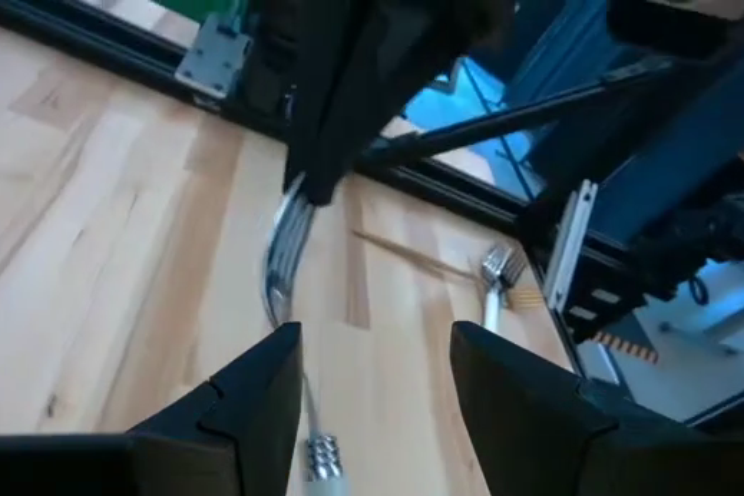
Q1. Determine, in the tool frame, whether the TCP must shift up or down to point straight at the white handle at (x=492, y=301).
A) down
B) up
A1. A) down

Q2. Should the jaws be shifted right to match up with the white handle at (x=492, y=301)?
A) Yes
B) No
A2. A) Yes

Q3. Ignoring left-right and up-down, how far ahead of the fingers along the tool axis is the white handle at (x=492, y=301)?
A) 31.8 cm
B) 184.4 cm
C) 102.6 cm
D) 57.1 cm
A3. A) 31.8 cm

